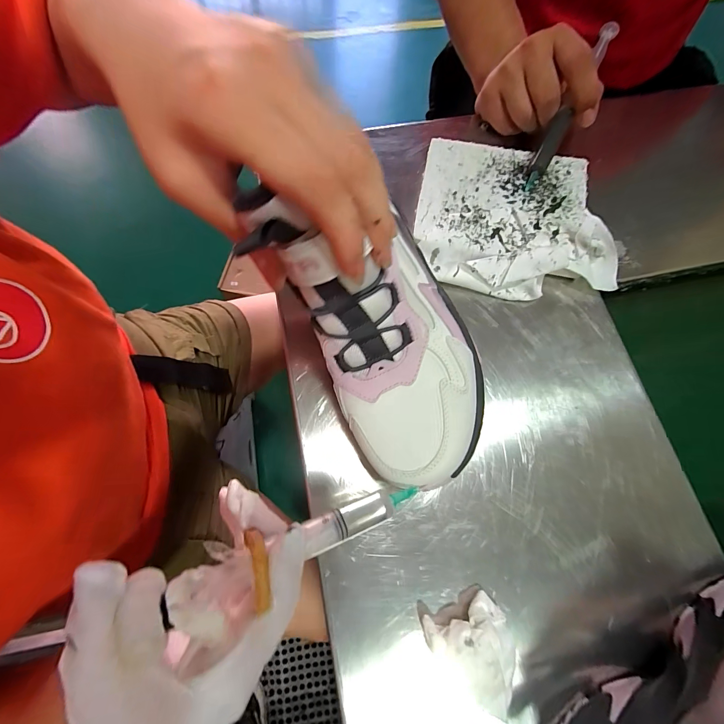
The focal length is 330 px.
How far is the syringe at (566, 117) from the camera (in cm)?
32.2
